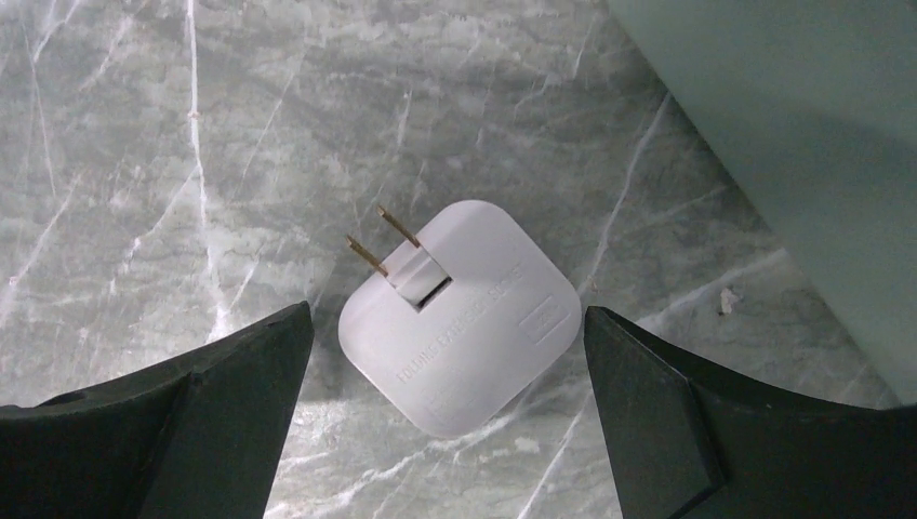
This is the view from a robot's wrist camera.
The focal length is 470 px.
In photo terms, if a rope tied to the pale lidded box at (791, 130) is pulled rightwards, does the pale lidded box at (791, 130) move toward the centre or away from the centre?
away from the centre
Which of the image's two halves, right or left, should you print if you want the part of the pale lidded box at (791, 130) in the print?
right
